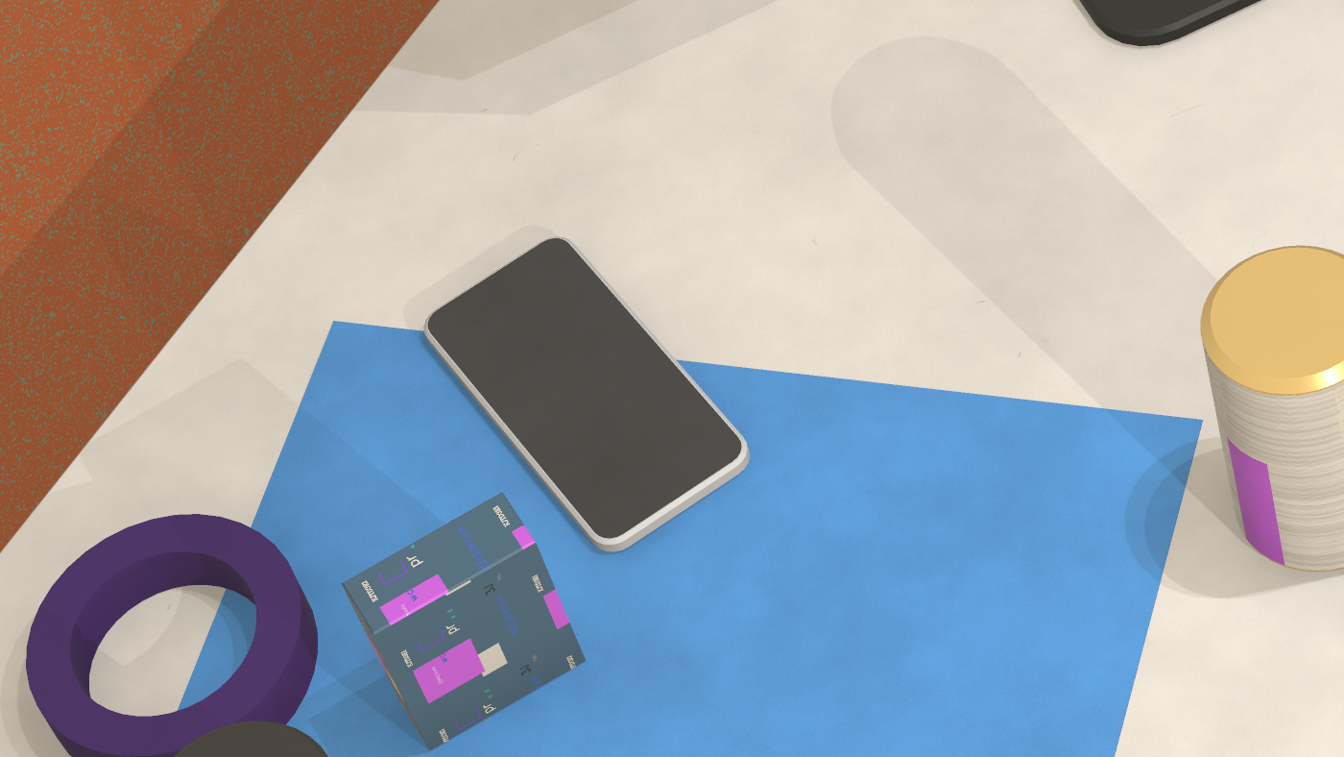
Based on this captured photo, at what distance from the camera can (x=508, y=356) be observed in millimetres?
1735

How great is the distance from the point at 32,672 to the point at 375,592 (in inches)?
6.64

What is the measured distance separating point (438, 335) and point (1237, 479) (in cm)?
35.3

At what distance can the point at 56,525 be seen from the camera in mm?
1745

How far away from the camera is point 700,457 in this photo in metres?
1.685

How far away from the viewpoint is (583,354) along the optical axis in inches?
68.03

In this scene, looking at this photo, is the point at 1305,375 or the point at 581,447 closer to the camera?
the point at 1305,375

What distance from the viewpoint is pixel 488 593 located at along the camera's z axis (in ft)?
5.220

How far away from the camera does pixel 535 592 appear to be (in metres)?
1.604

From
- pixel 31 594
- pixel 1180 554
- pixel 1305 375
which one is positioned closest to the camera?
pixel 1305 375

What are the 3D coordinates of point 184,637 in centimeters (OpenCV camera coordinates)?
(-19.3, 10.2, 169.7)

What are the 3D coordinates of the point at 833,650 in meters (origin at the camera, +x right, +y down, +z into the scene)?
(0.061, 0.103, 1.628)

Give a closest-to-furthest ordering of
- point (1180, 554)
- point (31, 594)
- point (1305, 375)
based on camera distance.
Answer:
1. point (1305, 375)
2. point (1180, 554)
3. point (31, 594)

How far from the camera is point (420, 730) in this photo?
1.628 metres

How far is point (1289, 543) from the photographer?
158.8 cm

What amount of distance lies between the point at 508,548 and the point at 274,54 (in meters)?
0.510

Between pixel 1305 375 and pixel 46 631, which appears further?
pixel 46 631

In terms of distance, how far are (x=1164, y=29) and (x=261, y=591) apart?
437mm

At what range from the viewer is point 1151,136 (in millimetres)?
1743

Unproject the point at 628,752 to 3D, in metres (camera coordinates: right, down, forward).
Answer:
(-0.017, 0.141, 1.621)

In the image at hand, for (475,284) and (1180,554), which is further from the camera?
(475,284)

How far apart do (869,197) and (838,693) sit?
0.239 metres

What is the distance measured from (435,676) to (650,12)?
36.4 cm
